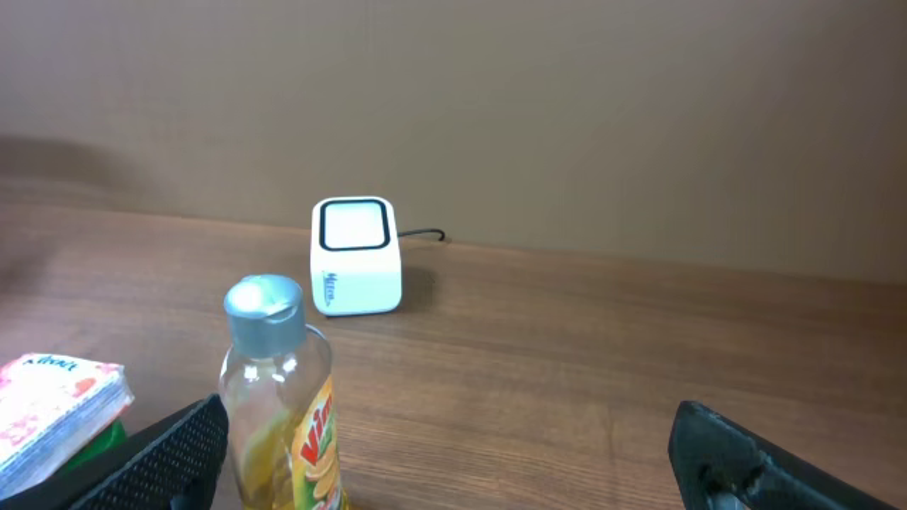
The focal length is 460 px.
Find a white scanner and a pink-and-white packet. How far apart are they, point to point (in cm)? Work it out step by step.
White scanner: at (357, 278), depth ≈ 45.5 cm
Pink-and-white packet: at (64, 394), depth ≈ 20.7 cm
Gap in the image plane ≈ 9.4 cm
Depth gap = 45.5 − 20.7 = 24.8 cm
Straight-line distance = √(gap in the image plane² + depth gap²) = √(9.4² + 24.8²) = 26.5 cm
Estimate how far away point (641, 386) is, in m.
0.39
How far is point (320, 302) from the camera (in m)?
0.46
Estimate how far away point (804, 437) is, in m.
0.34
